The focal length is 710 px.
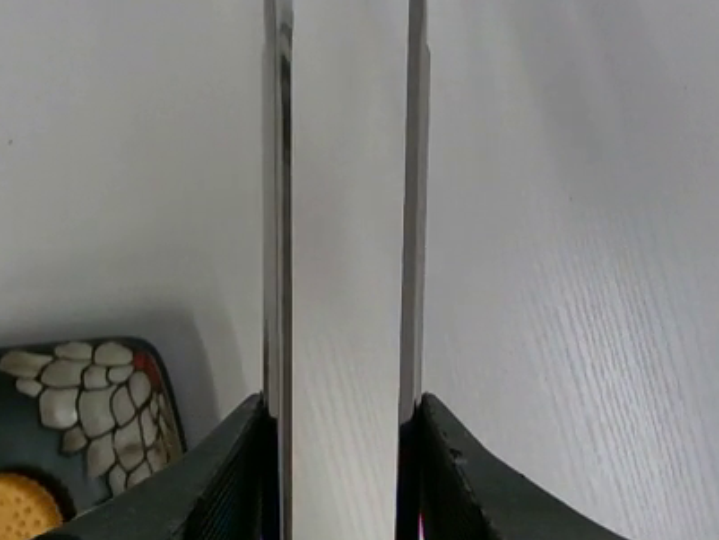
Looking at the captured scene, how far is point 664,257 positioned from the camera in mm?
267

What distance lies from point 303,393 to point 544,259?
108mm

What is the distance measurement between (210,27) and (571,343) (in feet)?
0.621

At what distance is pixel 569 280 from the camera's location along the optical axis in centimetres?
27.1

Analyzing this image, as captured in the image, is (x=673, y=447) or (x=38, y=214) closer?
(x=673, y=447)

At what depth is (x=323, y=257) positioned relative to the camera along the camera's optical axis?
0.281 meters

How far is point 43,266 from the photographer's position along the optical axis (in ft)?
0.964

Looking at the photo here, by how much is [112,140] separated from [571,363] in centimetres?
20.5

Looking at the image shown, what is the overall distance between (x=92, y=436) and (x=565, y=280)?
0.198 metres

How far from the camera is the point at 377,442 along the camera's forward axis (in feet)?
0.913

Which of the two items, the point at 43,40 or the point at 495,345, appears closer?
the point at 495,345

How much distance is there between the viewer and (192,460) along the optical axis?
103mm

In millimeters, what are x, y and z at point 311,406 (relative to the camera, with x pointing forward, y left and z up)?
(281, 19, -55)

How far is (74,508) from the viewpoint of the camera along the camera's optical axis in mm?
282

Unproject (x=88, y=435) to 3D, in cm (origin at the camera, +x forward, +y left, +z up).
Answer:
(28.1, 11.0, -6.7)

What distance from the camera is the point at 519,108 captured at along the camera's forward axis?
0.273 m

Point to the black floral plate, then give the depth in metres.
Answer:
[88,386], 0.275 metres
